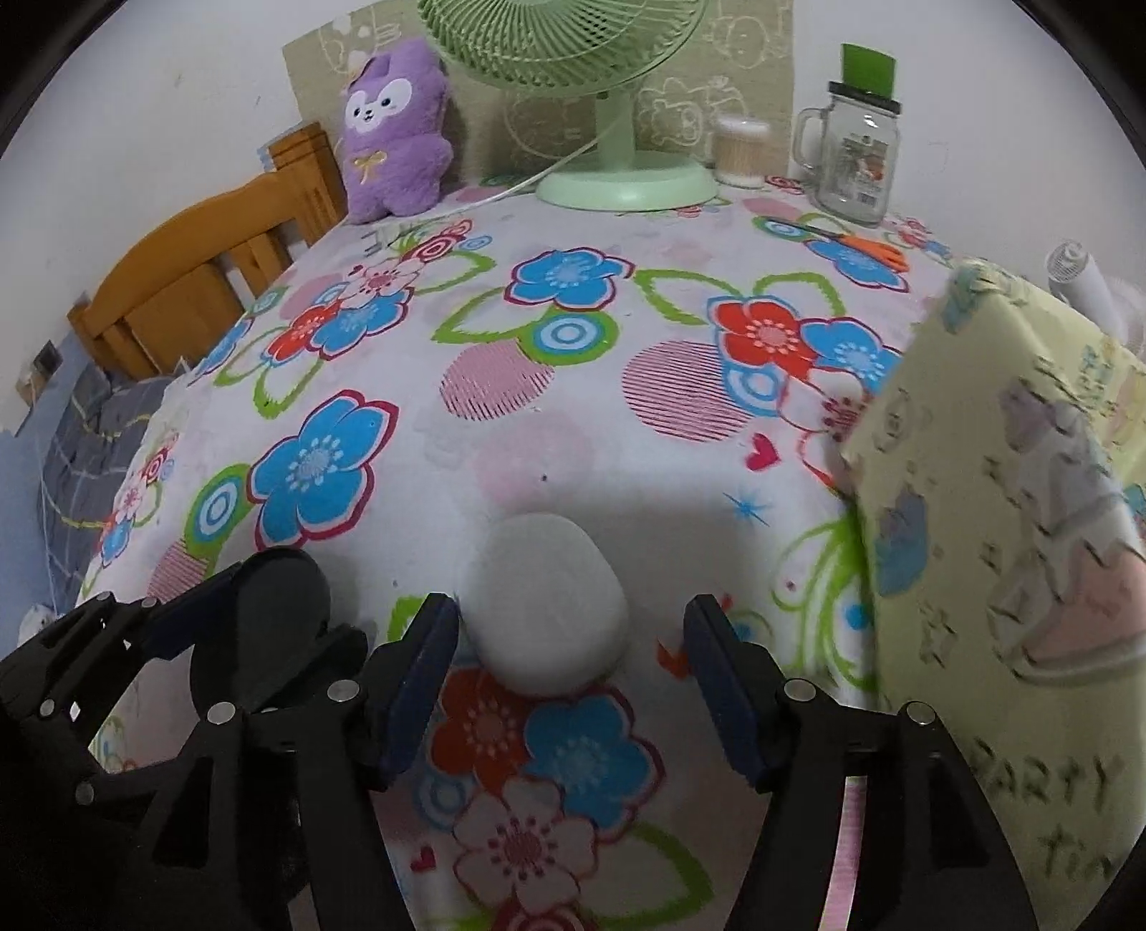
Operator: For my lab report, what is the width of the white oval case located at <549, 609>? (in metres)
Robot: 0.042 metres or so.
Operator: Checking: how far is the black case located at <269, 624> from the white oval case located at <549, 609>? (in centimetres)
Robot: roughly 9.5 centimetres
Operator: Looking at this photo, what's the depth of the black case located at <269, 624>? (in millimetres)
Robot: Around 117 millimetres.
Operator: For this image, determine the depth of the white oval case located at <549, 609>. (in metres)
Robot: Roughly 0.112 metres from the viewpoint.
